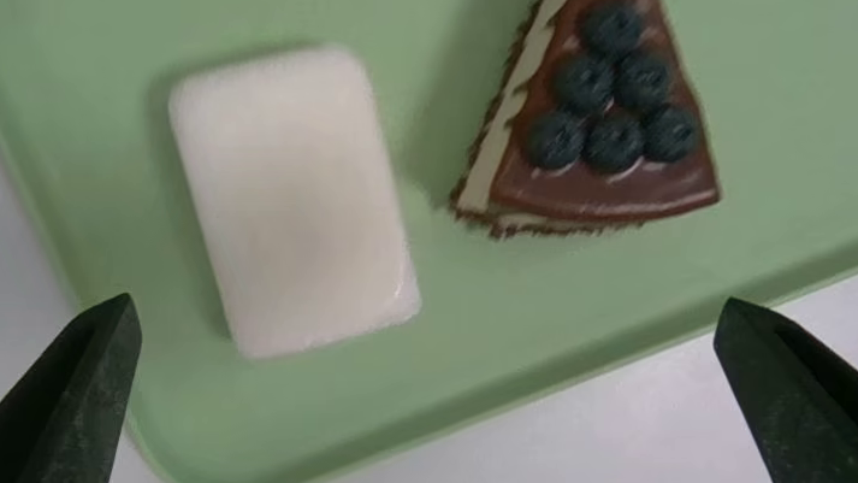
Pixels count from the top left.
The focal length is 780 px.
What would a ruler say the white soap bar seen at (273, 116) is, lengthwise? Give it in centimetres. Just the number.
8.4
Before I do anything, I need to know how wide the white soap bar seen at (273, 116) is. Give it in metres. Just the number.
0.059
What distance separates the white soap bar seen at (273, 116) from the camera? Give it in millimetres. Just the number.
223
